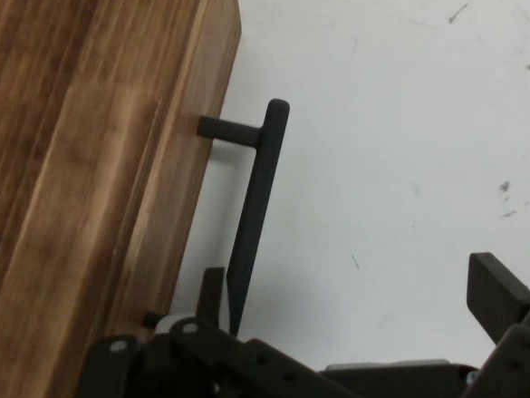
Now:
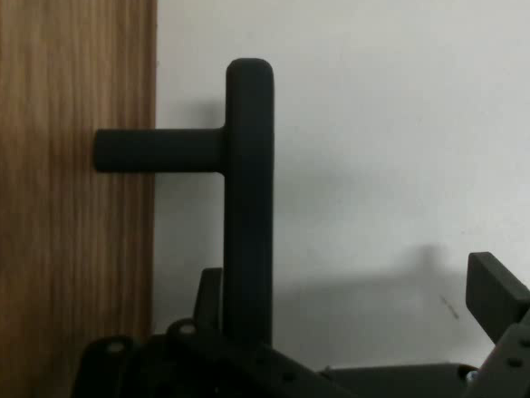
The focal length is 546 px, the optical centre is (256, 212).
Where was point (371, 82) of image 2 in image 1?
[341, 135]
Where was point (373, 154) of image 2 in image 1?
[334, 173]
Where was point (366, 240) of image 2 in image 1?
[320, 219]
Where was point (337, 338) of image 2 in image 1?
[292, 270]
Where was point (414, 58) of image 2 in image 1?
[366, 128]
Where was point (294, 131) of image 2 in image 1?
[293, 152]
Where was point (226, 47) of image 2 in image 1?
[265, 99]
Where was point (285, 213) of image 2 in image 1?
[278, 195]
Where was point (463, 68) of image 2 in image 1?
[390, 139]
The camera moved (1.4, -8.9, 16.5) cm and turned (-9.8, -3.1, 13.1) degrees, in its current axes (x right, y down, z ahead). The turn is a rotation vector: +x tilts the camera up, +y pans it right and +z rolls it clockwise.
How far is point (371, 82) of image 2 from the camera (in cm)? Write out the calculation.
Match in image 1: (341, 135)
Lens distortion: small
Without the rotation = (341, 135) rotated by (9.8, 3.1, -13.1) degrees = (344, 14)
Disparity in y = 14 − 82 = -68 px
Pixels from centre = 14 − 212 = -198 px
Depth = (focal length × move down − pixels from centre × move ahead) ÷ disparity = (546 × (-8.9) − (-198) × 16.5) ÷ (-68) = (-4859.4 − (-3267)) ÷ (-68) = -1592.4 ÷ (-68) = 23.4 cm
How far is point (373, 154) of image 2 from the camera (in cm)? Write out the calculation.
Match in image 1: (334, 173)
Lens distortion: small
Without the rotation = (334, 173) rotated by (9.8, 3.1, -13.1) degrees = (345, 56)
Disparity in y = 56 − 154 = -98 px
Pixels from centre = 56 − 212 = -156 px
Depth = (focal length × move down − pixels from centre × move ahead) ÷ disparity = (546 × (-8.9) − (-156) × 16.5) ÷ (-98) = (-4859.4 − (-2574)) ÷ (-98) = -2285.4 ÷ (-98) = 23.3 cm
